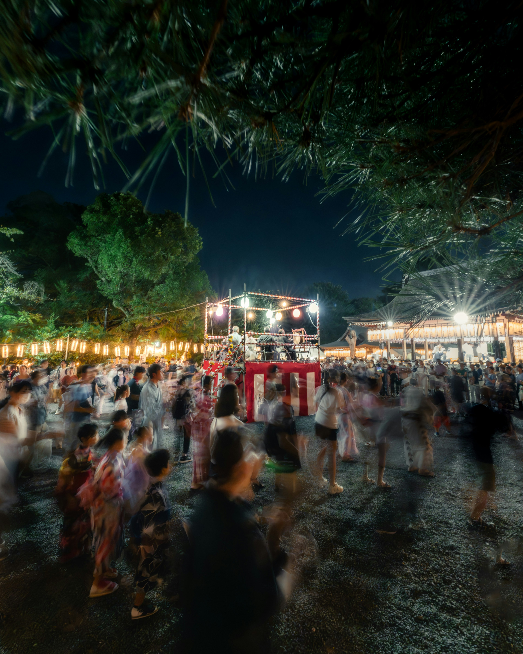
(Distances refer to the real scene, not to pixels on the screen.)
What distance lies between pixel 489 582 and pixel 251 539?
2884 mm

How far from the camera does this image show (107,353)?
1728cm

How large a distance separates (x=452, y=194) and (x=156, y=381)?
502 centimetres

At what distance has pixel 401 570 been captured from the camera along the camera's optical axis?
2.89 m

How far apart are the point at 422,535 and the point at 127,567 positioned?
330 cm

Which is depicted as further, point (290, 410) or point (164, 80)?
point (290, 410)

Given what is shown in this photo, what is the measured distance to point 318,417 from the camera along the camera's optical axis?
488 centimetres

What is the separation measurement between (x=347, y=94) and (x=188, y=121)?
147 cm

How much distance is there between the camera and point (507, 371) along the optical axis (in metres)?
11.7

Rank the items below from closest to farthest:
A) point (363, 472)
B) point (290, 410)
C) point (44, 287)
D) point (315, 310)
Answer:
point (290, 410) → point (363, 472) → point (315, 310) → point (44, 287)

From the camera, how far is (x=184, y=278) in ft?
75.8

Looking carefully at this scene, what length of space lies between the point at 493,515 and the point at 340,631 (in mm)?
2983

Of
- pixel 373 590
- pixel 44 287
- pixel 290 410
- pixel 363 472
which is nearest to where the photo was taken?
pixel 373 590

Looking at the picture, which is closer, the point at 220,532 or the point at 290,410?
the point at 220,532

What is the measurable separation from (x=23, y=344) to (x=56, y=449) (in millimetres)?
11558

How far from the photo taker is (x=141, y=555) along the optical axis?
2.45m

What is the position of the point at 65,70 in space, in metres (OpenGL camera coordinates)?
(-0.78, 1.02, -1.18)

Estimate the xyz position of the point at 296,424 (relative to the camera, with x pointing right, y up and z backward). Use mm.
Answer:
(1128, -3120, -9461)

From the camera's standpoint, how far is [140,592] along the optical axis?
2.42 metres

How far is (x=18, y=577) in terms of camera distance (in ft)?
9.45

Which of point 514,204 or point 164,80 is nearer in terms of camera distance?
point 164,80

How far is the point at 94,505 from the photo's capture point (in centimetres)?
271

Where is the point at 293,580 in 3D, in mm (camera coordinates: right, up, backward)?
(304, -2439, -2854)
